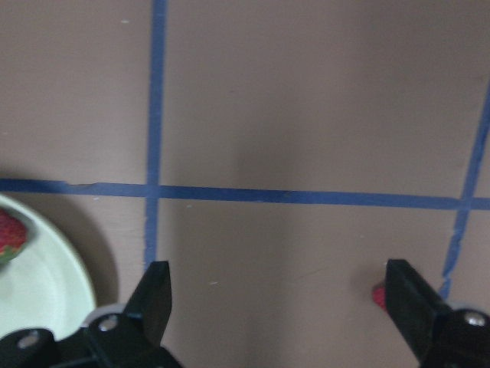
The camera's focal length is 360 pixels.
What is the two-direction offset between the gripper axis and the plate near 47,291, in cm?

Go 16.8 cm to the left and 6.6 cm down.

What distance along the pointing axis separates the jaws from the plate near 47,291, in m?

Something like 0.097 m.

